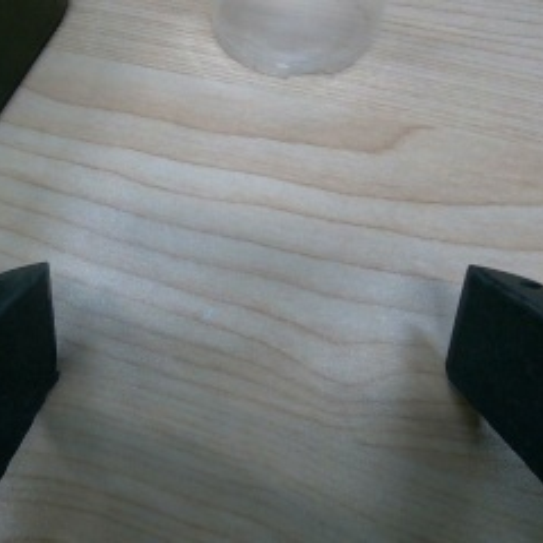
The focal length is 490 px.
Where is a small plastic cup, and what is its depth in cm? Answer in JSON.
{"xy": [288, 39], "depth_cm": 14.5}
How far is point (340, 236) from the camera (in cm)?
11.5
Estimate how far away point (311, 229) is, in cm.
11.5
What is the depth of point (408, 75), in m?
0.139
